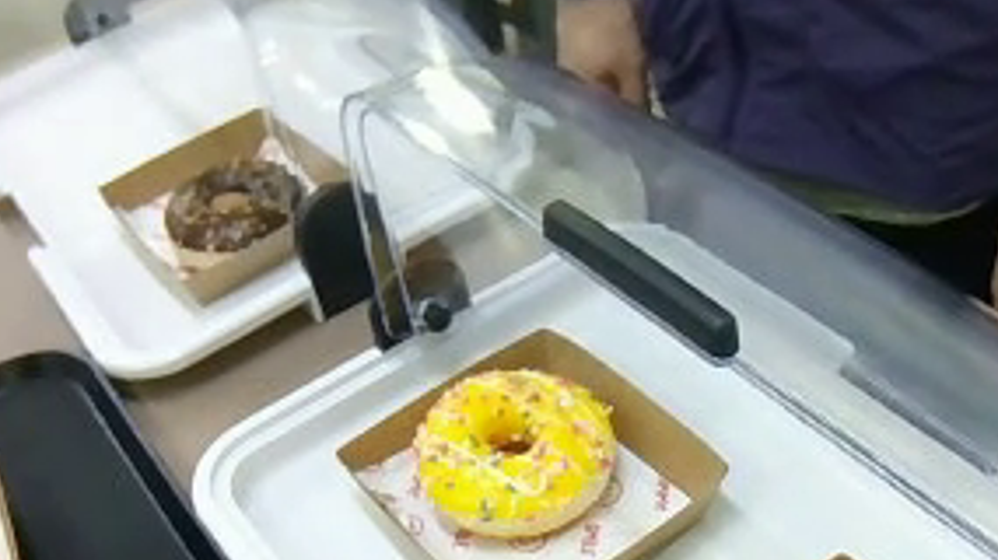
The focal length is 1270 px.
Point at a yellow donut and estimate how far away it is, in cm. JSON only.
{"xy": [513, 446], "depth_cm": 60.0}
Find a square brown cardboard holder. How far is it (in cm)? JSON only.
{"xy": [646, 428], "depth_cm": 60.0}
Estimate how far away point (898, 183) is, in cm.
68.9
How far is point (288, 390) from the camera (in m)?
0.689
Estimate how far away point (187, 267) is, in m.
0.743
